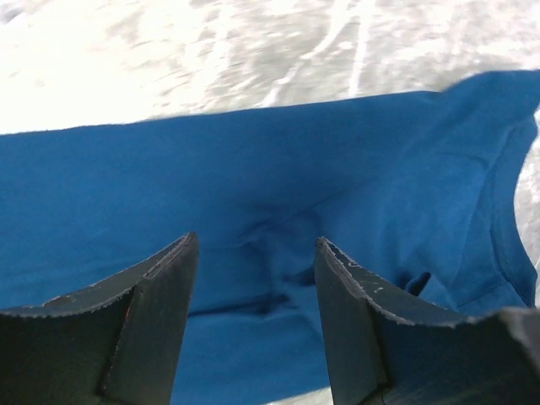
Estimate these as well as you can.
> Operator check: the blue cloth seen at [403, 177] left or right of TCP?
My answer: right.
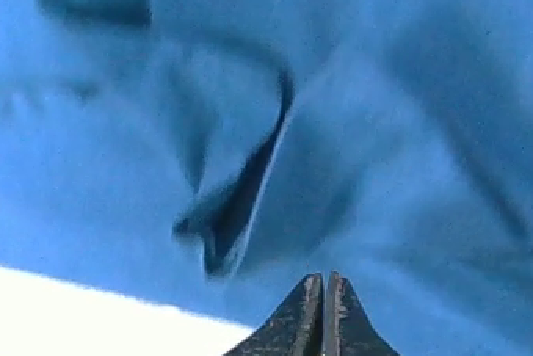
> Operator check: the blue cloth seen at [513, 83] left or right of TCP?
My answer: right.
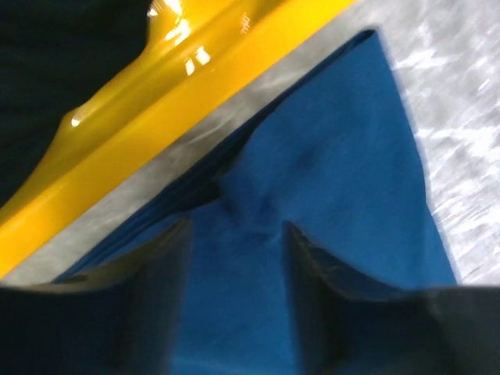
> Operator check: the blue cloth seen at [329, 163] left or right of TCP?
My answer: right.
